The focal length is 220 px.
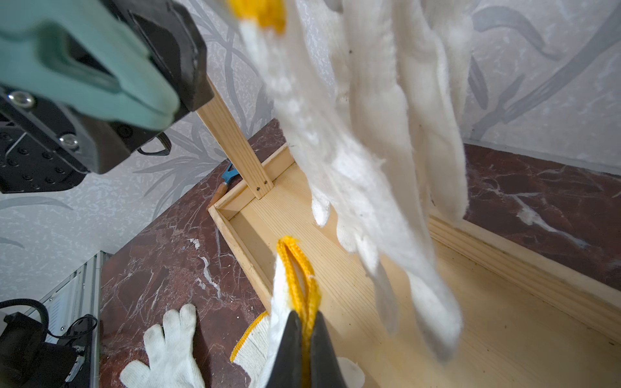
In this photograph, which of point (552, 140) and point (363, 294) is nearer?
point (363, 294)

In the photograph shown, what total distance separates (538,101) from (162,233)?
78.5 cm

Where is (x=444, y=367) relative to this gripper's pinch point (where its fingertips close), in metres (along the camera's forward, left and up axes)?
(0.127, -0.144, -0.113)

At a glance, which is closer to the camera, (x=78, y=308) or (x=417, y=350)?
(x=417, y=350)

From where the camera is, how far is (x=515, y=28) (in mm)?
286

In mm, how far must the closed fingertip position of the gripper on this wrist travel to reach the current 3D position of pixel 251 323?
284

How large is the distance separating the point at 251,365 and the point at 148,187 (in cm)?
57.7

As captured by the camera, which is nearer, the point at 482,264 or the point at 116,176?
the point at 482,264

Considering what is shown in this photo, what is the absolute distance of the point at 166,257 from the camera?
502mm

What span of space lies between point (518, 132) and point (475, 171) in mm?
93

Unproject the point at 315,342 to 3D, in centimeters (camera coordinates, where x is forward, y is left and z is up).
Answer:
(7.5, -0.4, -4.7)

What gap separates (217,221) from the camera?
0.43 m

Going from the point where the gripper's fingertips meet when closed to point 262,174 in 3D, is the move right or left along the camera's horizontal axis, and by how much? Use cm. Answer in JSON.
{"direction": "left", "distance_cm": 9.0}

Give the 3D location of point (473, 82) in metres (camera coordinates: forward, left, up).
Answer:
(0.356, -0.277, 0.172)

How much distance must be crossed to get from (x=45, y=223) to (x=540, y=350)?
3.062ft

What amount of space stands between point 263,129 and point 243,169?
31.4cm

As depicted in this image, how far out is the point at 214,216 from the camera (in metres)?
0.44

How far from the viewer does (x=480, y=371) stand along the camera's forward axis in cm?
21.2

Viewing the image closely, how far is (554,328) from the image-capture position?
0.691 ft

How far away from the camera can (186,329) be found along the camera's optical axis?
0.36 m

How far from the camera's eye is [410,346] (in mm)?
242

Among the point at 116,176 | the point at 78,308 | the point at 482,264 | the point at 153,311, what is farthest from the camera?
the point at 116,176

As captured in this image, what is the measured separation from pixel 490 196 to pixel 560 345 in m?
0.17

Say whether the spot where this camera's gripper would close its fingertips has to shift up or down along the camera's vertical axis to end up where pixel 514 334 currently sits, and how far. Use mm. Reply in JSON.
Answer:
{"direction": "down", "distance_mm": 79}

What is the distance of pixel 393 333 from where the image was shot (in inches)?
9.71

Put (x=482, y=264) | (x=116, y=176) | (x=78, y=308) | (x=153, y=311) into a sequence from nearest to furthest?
(x=482, y=264), (x=153, y=311), (x=78, y=308), (x=116, y=176)

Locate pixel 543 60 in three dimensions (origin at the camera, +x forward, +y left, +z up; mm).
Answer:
(285, -314, 165)
